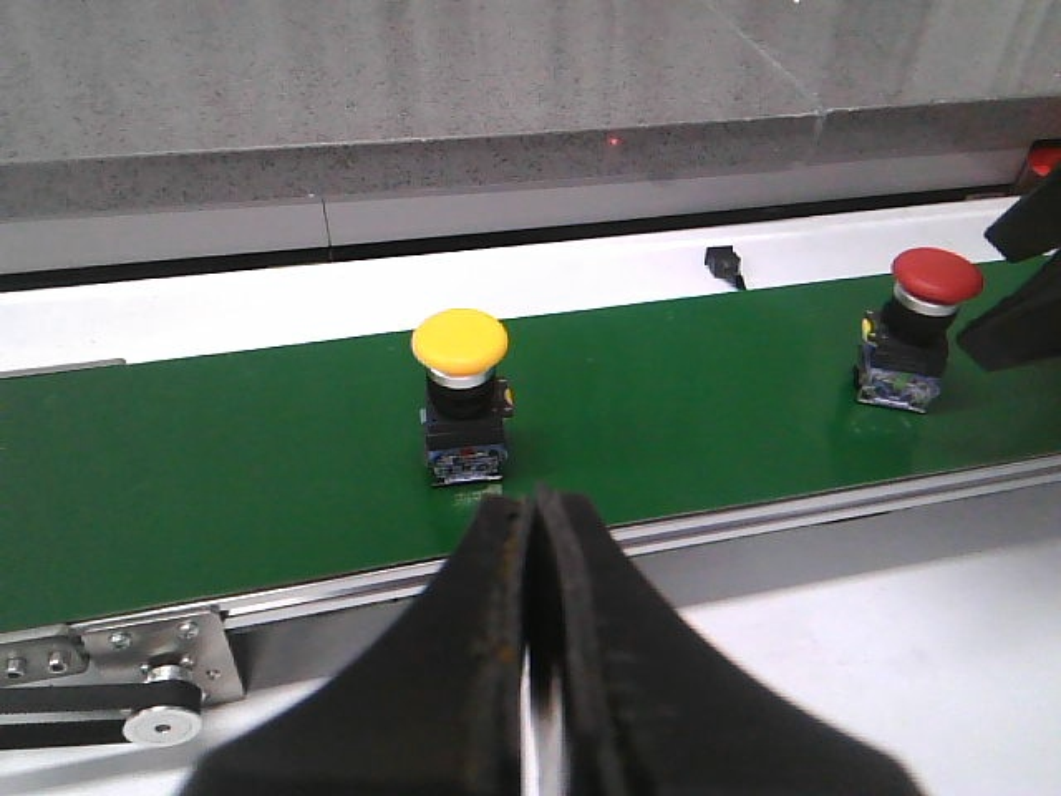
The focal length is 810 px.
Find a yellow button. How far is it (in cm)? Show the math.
Location: (458, 340)
Edges: (411, 342), (506, 342)
Apparent span = 506 - 411 = 95 px
True span ~ 3.6 cm
Distance = focal length * true span / apparent span = 810 * 3.6 / 95 = 30.7 cm
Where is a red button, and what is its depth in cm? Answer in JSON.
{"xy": [934, 274], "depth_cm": 36.1}
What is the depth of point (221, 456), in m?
0.368
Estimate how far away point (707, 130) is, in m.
0.590
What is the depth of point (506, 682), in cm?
7.1
